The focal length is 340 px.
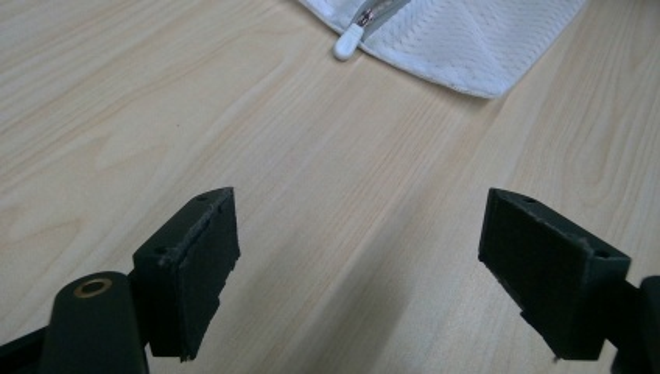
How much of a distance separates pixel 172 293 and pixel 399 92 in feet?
0.471

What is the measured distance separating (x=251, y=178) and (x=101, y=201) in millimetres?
57

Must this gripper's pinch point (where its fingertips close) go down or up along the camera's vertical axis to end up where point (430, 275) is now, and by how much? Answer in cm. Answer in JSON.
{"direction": "down", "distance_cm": 2.7}

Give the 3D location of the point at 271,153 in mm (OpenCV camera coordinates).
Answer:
(-25, -15, 147)

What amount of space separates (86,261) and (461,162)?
0.157 m

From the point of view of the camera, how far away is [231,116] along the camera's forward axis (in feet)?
0.502

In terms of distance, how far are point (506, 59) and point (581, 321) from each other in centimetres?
16.7

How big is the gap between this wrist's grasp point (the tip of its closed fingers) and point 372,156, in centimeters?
4.6

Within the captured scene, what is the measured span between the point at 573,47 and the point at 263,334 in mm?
237

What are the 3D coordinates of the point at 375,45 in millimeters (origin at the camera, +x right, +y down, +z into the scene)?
(24, -76, 180)

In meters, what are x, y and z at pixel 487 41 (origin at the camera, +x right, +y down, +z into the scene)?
(0.094, -0.086, 0.199)

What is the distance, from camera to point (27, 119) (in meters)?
0.140

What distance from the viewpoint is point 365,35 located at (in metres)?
0.179

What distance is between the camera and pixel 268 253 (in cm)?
12.8

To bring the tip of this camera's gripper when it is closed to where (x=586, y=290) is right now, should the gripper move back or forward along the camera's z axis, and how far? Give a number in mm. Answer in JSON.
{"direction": "back", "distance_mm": 49}

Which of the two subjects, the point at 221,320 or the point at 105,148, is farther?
the point at 105,148

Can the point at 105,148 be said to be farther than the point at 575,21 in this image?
No

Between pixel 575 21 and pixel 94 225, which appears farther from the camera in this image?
pixel 575 21

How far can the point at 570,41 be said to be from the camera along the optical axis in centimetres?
20.8

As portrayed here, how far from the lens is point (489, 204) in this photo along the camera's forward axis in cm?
9.2

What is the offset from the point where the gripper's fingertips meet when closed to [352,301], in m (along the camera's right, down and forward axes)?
(-0.001, 0.035, 0.011)

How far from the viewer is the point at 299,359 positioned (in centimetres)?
11.4

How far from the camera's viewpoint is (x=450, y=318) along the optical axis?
0.413ft

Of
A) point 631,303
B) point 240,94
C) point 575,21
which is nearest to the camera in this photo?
point 631,303

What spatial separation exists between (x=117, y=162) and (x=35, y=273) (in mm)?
47

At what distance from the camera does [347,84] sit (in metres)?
0.170

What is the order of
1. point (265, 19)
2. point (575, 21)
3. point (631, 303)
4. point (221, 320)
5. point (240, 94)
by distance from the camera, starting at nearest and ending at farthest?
1. point (631, 303)
2. point (221, 320)
3. point (240, 94)
4. point (265, 19)
5. point (575, 21)
